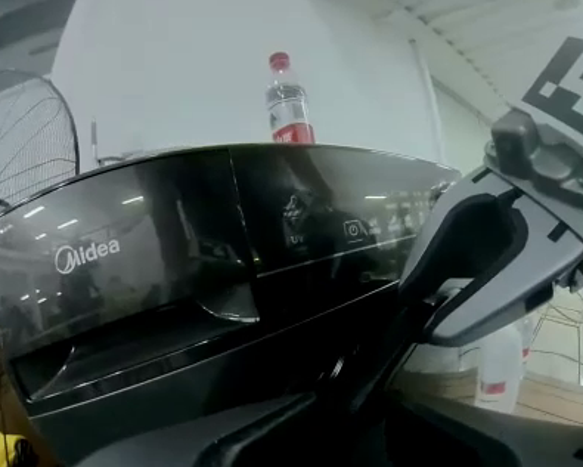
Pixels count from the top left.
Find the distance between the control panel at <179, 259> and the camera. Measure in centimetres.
14.3 centimetres.
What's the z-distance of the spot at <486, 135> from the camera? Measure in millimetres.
2453 millimetres.
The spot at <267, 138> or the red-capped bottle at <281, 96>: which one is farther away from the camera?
The spot at <267, 138>.
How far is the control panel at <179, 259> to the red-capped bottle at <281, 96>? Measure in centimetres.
29.5 centimetres.
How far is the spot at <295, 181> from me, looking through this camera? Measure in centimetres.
17.7 centimetres.
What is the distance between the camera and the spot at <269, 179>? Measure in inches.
6.7 inches.
